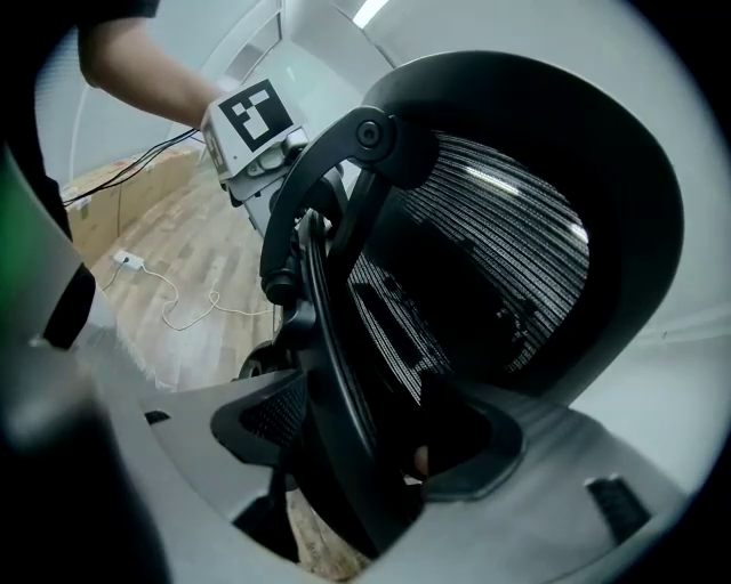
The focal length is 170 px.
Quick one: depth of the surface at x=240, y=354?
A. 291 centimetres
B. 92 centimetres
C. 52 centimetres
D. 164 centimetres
B
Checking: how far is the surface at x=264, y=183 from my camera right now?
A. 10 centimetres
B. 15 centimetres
B
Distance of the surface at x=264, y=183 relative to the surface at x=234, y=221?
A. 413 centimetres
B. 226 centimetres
B
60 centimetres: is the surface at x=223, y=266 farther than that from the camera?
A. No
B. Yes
B
